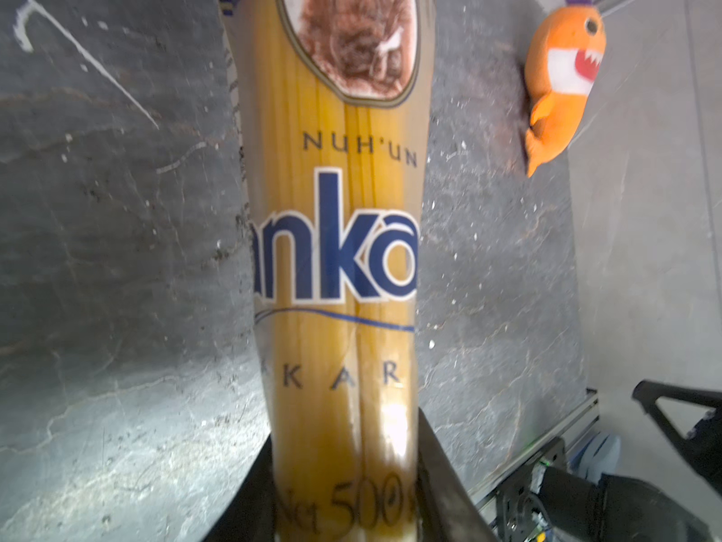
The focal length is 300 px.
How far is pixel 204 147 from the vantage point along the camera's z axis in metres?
0.178

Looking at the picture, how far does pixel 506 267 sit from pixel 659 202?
391mm

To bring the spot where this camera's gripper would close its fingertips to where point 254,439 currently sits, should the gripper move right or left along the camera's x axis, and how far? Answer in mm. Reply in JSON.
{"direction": "left", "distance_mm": 63}

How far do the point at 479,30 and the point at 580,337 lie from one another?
53.1cm

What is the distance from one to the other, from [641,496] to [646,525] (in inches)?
0.98

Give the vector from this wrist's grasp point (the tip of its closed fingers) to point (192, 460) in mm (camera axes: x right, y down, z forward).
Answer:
(-90, 51, 73)

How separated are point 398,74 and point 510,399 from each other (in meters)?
0.436

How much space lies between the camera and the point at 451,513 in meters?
0.063

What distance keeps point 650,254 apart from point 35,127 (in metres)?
0.815

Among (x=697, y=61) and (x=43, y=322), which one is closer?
(x=43, y=322)

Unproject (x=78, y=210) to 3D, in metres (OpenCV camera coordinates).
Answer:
(-0.137, -0.027, 0.141)

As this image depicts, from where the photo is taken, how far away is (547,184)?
53.6 centimetres

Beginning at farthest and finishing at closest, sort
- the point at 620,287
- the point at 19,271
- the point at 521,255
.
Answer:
the point at 620,287
the point at 521,255
the point at 19,271

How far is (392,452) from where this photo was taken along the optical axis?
0.061m

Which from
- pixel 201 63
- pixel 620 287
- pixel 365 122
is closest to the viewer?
pixel 365 122

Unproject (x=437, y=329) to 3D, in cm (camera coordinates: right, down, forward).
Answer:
(7.8, 5.5, 31.5)

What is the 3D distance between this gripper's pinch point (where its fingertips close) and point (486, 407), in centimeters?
32.8

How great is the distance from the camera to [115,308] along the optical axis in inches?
5.88

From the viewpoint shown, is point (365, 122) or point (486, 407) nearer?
point (365, 122)

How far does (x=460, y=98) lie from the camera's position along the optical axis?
0.368 m

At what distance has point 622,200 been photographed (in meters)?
0.601

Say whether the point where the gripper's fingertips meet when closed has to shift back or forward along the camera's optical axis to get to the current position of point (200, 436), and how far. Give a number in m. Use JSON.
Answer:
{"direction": "forward", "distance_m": 0.076}

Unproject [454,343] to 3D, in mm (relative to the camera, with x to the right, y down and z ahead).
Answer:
(100, 72, 331)

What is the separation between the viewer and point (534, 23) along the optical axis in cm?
54.5

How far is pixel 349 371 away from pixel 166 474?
0.545 feet

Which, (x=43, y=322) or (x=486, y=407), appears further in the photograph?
(x=486, y=407)

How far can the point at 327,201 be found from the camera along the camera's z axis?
5.7cm
